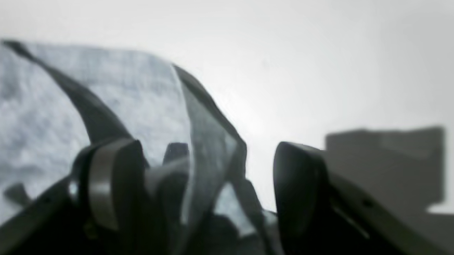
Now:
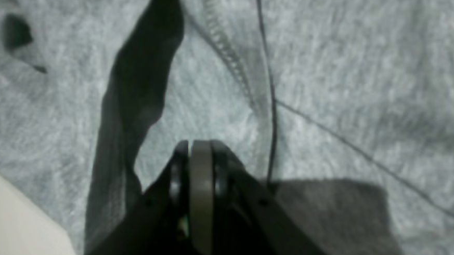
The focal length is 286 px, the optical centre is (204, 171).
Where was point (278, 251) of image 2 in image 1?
on the gripper
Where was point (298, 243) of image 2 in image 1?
on the gripper
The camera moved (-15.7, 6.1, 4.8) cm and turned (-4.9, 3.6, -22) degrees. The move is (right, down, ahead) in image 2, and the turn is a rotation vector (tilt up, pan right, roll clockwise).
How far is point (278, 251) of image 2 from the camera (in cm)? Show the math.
Same point in image 1: it moves with the camera, so can't triangulate
Depth ≈ 6.4 cm
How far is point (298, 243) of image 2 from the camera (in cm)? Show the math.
Same point in image 1: it moves with the camera, so can't triangulate
Depth ≈ 6.7 cm
